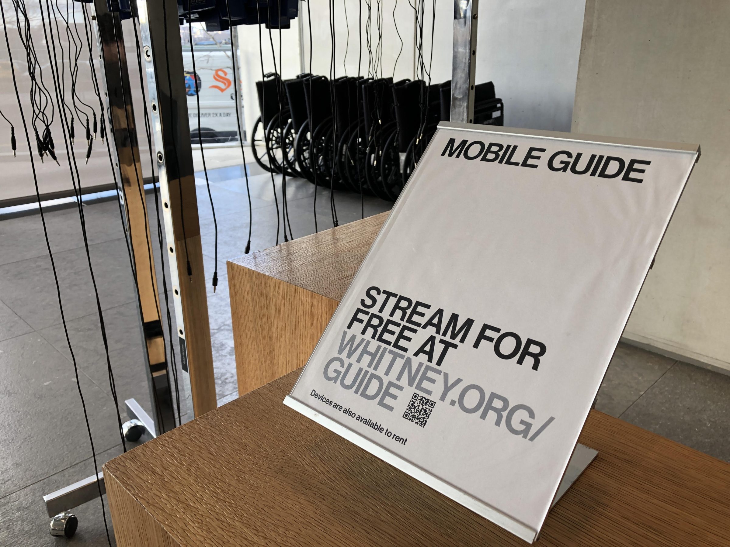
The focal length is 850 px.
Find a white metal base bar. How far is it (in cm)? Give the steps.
Position in the image: (90, 483)
Edge pixels: (53, 516), (148, 415)
Apparent size = √((148 - 53)² + (516 - 415)²) = 139 px
True size ≈ 31.2 cm
Distance from the camera = focal length · true size / apparent size = 850 · 31.2 / 139 = 190.8 cm
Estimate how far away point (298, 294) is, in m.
1.616
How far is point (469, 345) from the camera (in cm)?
109.8
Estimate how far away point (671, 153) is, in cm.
106.9
